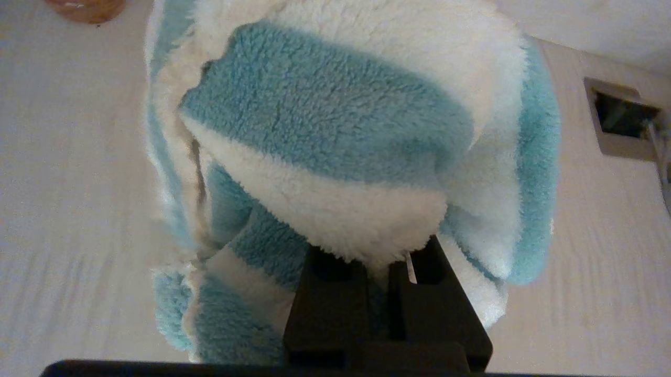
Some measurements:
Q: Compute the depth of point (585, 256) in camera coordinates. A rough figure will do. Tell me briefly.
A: Estimated at 45 centimetres.
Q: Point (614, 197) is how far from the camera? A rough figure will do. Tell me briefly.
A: Close to 50 centimetres.
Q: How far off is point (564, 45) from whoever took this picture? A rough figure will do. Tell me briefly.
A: About 54 centimetres.
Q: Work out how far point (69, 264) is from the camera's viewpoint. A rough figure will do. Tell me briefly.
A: About 25 centimetres from the camera.
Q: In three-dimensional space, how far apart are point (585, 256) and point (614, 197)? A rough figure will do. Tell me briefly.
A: About 12 centimetres.
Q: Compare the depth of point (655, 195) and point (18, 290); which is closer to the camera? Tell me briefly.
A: Should be point (18, 290).
